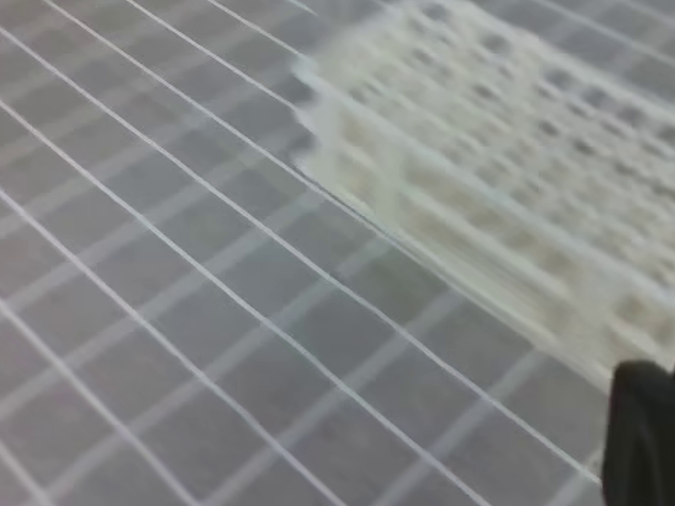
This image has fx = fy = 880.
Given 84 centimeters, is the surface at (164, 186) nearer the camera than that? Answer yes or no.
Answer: yes
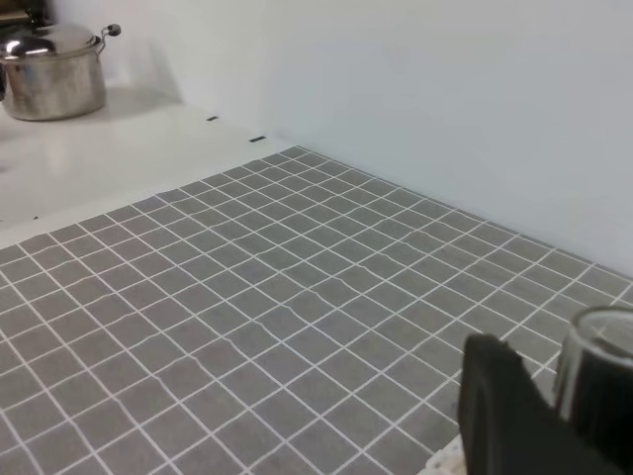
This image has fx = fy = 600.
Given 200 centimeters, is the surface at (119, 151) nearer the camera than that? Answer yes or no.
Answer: yes
